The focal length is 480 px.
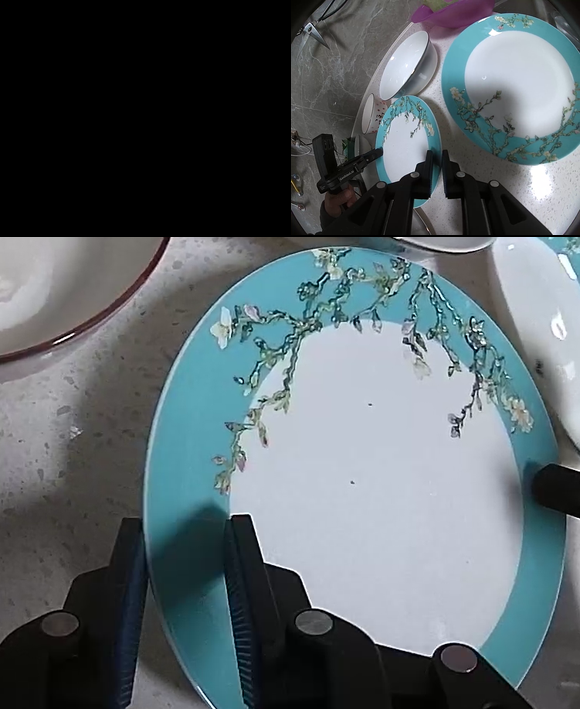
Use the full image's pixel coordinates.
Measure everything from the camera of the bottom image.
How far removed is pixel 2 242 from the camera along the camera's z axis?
0.424 feet

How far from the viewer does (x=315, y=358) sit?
0.172 meters

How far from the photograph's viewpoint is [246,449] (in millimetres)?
146

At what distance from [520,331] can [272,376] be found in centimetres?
17.8

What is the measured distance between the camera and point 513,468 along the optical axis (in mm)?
219

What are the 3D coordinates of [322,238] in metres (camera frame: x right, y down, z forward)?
(0.018, -0.098, 0.186)

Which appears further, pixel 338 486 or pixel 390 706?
pixel 338 486

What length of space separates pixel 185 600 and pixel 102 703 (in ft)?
0.183

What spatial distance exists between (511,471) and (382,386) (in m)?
0.086

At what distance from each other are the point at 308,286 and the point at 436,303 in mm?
71

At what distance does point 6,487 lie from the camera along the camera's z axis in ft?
0.472

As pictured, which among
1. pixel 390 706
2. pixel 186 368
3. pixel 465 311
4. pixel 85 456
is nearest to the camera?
pixel 390 706

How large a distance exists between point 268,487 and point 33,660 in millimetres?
98

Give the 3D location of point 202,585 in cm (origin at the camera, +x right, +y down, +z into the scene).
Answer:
(-2.2, 3.0, 12.3)

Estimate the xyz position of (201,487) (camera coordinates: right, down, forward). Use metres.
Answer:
(-0.024, 0.004, 0.129)

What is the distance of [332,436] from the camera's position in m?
0.171

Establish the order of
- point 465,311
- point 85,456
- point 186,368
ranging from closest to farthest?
point 186,368
point 85,456
point 465,311

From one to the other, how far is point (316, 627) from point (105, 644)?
3.6cm

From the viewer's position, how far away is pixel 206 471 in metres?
0.131

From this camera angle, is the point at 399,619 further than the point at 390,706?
Yes

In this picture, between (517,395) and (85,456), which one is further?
(517,395)

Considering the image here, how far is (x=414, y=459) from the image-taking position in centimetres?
18.9

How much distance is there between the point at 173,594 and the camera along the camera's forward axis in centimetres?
11.6
